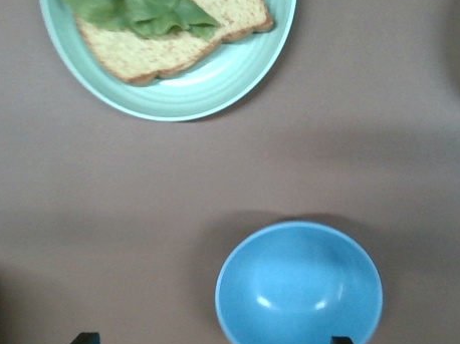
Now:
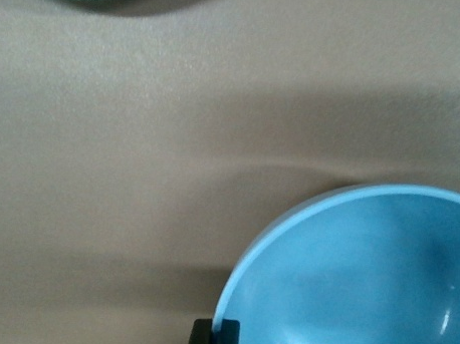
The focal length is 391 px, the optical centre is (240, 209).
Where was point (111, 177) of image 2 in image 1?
[172, 202]
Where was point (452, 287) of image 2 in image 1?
[352, 260]
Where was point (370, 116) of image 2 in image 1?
[308, 171]
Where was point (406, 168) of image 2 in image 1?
[329, 198]
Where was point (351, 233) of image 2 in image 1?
[299, 232]
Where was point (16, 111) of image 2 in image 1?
[124, 168]
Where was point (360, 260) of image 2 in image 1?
[305, 247]
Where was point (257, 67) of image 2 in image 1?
[250, 146]
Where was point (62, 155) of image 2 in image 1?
[147, 190]
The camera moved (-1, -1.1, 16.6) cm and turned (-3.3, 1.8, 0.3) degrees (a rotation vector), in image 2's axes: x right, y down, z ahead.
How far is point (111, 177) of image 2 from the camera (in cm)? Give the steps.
In image 1: (172, 202)
Lens distortion: small
Corrected for the turn = (172, 202) rotated by (3.3, -1.8, -0.3) degrees = (159, 180)
Shift in x = 159 − 111 = 48 px
Pixels from centre = 159 − 240 = -81 px
Depth = (focal length × move right − pixels from centre × move ahead) / shift = (391 × (-1) − (-81) × 16.6) / 48 = (-391 − (-1344.6)) / 48 = 953.6 / 48 = 19.9 cm
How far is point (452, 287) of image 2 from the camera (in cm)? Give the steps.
In image 1: (352, 260)
Lens distortion: small
Corrected for the turn = (352, 260) rotated by (3.3, -1.8, -0.3) degrees = (338, 236)
Shift in x = 338 − 452 = -114 px
Pixels from centre = 338 − 240 = 98 px
Depth = (focal length × move right − pixels from centre × move ahead) / shift = (391 × (-1) − 98 × 16.6) / (-114) = (-391 − 1626.8) / (-114) = -2017.8 / (-114) = 17.7 cm
